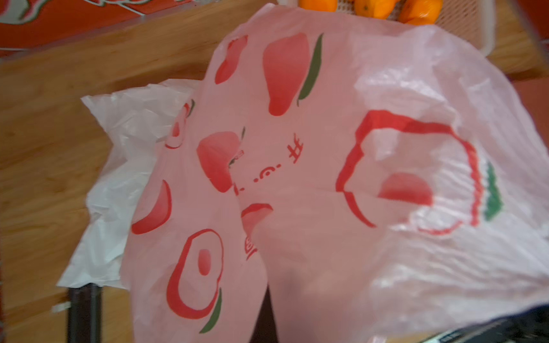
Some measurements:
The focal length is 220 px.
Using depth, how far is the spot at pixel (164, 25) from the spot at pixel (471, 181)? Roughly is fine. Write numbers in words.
Five hundred seventy-two millimetres.
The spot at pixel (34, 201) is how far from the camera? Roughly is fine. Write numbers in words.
Four hundred five millimetres.
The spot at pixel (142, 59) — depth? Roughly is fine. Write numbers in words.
Four hundred forty-three millimetres.
